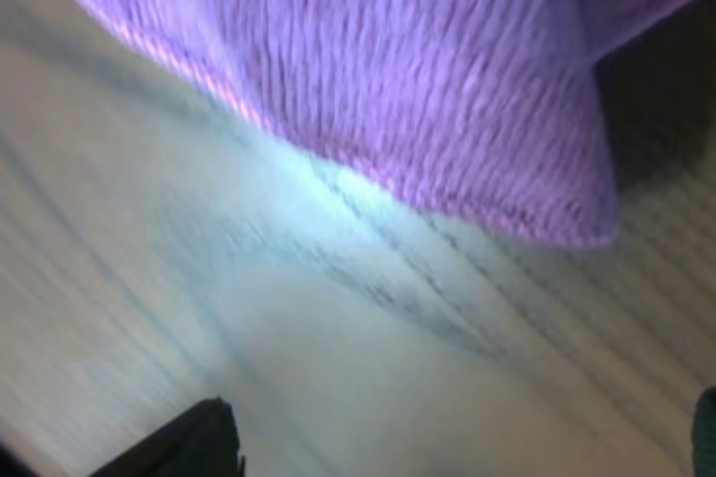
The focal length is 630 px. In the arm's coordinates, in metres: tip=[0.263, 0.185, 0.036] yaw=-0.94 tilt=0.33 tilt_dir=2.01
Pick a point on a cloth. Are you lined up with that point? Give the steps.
Cloth: pixel (390, 0)
Where the gripper would land: (526, 293)
Error right in the image ~ -0.010 m
Error up in the image ~ 0.063 m
Image right, in the arm's axes = (cos(yaw), sin(yaw)) = (cos(-0.94), sin(-0.94)) = (0.590, -0.808)
Image up, in the arm's axes = (-sin(yaw), cos(yaw)) = (0.808, 0.590)
Move = error right * image right + error up * image up = -0.010 * (0.590, -0.808) + 0.063 * (0.808, 0.590) = (0.045, 0.045) m
Goal = tip + move = (0.263, 0.185) + (0.045, 0.045) = (0.308, 0.230) m
Distance to move = sqrt(0.045**2 + 0.045**2) = 0.064 m
Lined up (within 0.02 m)? 0.064 >= 0.02, so no
